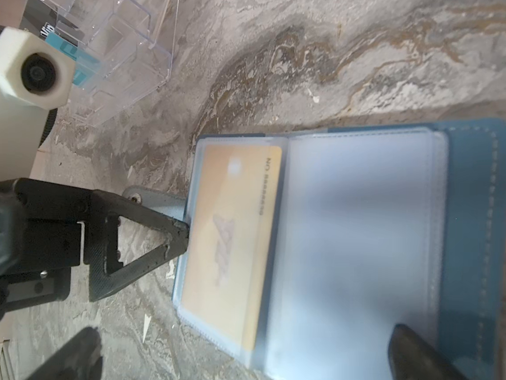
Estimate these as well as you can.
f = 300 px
**Question:** Please give the horizontal and the vertical move that line up the jaws with the gold credit card at pixel 238,178.
**Answer:** Left: 1 mm / up: 18 mm

**Question:** how far forward along the gripper's axis is the gold credit card at pixel 238,178 relative to the finger tips
**Answer:** 70 mm

